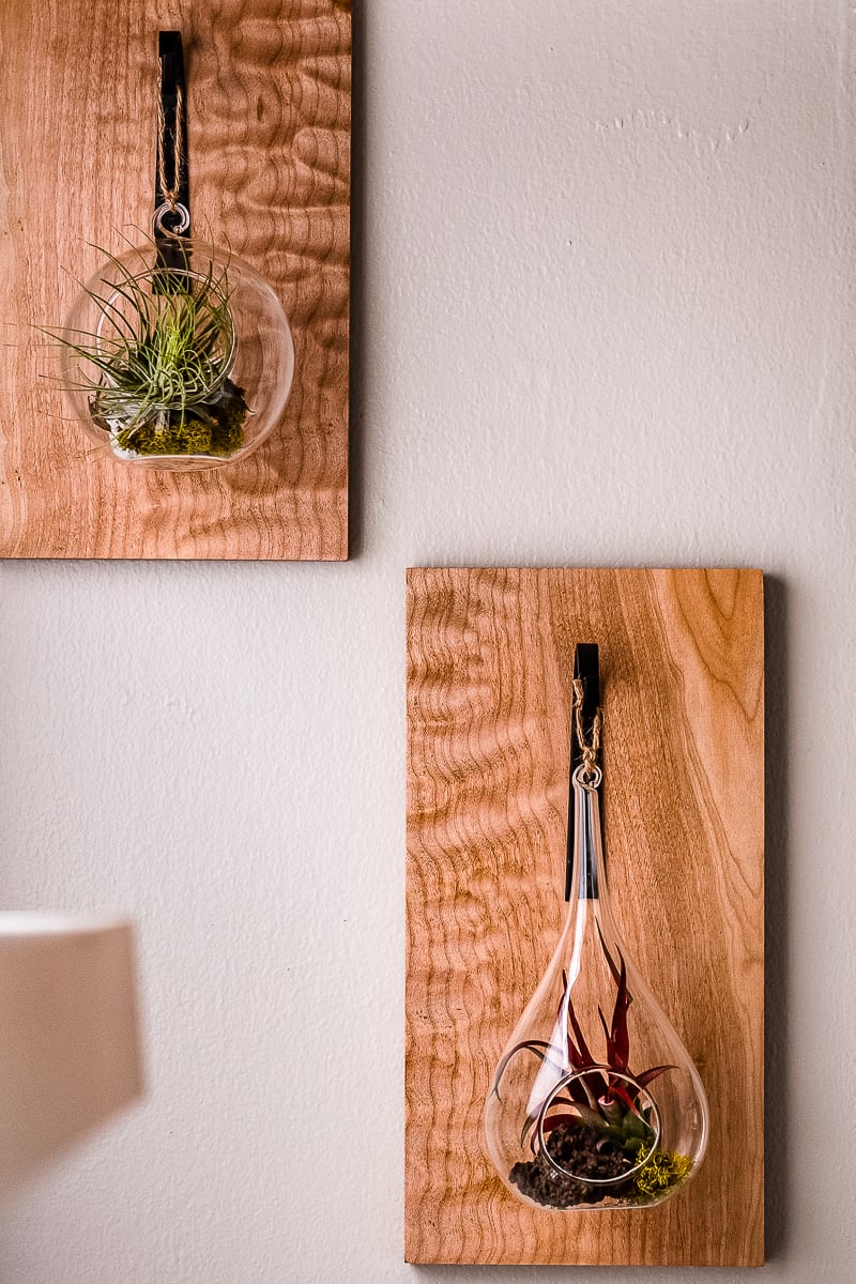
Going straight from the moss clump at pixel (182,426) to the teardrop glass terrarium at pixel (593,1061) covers fourteen inches.
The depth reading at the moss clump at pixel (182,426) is twenty-five inches.
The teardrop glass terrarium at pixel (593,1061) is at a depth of twenty-four inches.
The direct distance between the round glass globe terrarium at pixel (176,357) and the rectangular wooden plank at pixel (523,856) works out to twelve inches.
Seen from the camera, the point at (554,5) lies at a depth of twenty-eight inches.
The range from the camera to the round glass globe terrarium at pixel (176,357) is twenty-five inches.
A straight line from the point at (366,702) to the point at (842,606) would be ten inches long.
